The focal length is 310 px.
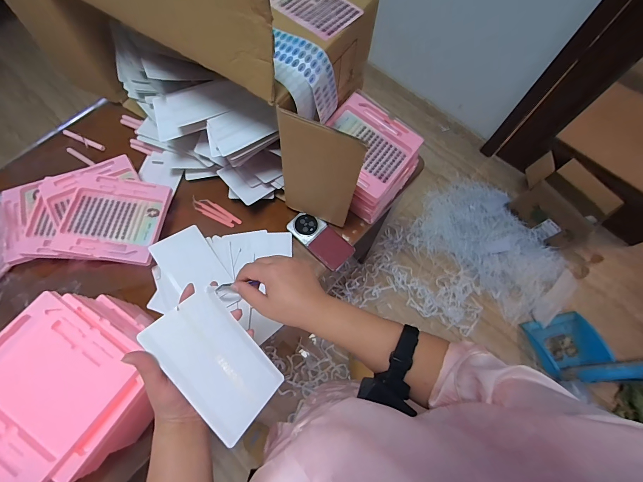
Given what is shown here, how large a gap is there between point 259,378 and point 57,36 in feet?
2.89

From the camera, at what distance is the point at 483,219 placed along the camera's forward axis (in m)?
1.60

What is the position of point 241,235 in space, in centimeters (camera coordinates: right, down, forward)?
(-19.2, -1.4, 75.1)

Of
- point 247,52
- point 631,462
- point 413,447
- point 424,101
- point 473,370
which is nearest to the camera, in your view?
point 631,462

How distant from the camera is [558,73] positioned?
4.550 ft

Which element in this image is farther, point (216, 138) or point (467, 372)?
point (216, 138)

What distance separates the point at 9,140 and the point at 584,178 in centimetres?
323.1

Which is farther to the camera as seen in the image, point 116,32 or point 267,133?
point 116,32

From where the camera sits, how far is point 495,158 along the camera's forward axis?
183.4 cm

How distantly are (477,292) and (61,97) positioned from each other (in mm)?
2781

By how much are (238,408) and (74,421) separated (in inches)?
9.72

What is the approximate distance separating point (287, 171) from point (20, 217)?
639mm

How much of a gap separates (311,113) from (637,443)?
0.56 m

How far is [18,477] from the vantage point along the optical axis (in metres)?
0.41

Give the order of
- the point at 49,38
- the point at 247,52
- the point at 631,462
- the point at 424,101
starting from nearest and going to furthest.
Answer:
the point at 631,462, the point at 247,52, the point at 49,38, the point at 424,101

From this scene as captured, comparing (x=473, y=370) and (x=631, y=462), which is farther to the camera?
(x=473, y=370)

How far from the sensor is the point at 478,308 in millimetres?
1535

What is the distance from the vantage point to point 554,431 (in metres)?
0.24

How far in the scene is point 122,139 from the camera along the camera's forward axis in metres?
0.85

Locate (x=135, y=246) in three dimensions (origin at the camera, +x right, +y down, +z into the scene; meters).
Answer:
(-0.403, 0.012, 0.675)

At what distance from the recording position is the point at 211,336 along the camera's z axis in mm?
417

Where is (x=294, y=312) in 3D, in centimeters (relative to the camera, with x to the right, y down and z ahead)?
(-3.5, 9.2, 40.1)

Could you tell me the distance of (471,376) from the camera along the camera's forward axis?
0.34 m
